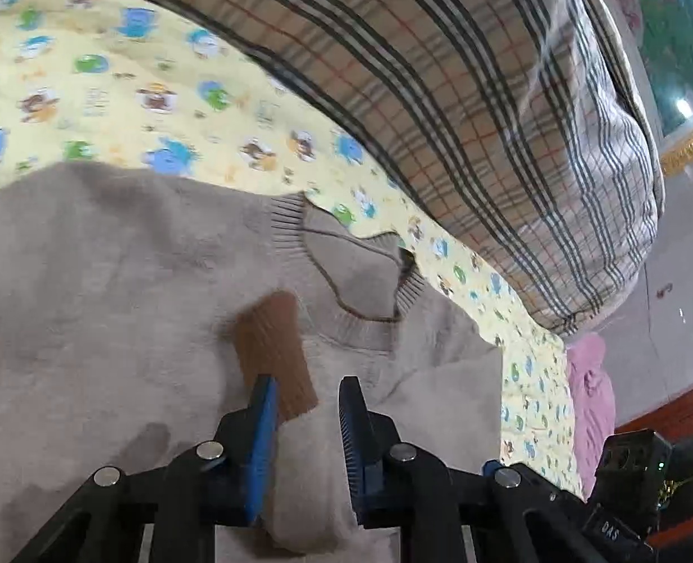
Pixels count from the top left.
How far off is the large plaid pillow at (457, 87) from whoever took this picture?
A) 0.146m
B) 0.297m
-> B) 0.297m
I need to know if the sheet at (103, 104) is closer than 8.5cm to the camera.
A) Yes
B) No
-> B) No
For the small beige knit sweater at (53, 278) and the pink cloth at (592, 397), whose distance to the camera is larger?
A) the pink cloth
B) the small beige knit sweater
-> A) the pink cloth
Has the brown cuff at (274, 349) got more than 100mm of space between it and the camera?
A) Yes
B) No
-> A) Yes
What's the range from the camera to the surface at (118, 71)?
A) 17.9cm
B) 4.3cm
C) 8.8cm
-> A) 17.9cm
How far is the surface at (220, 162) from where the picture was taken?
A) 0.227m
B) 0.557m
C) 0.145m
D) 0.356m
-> A) 0.227m
